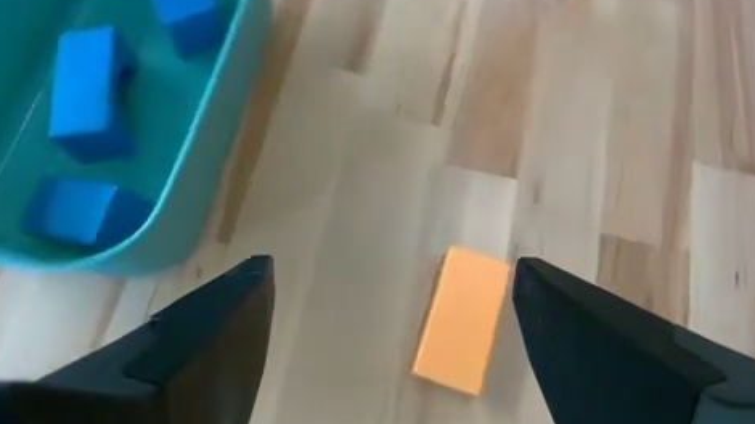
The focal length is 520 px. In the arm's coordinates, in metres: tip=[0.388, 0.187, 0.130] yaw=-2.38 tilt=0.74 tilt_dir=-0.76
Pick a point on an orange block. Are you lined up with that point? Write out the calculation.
Orange block: pixel (465, 320)
Where the gripper would land if it went straight down: (393, 351)
Error right in the picture: about 0.032 m
Error up in the picture: about 0.011 m
Picture right, in the arm's axes = (cos(yaw), sin(yaw)) = (cos(-2.38), sin(-2.38)) = (-0.724, -0.690)
Picture up, in the arm's axes = (-sin(yaw), cos(yaw)) = (0.690, -0.724)
Move = error right * picture right + error up * picture up = 0.032 * (-0.724, -0.690) + 0.011 * (0.690, -0.724) = (-0.016, -0.030) m
New position = tip + move = (0.388, 0.187) + (-0.016, -0.030) = (0.372, 0.157) m
Distance to move = sqrt((-0.016)^2 + (-0.030)^2) = 0.034 m
Lined up (within 0.02 m)? 0.034 >= 0.02, so no
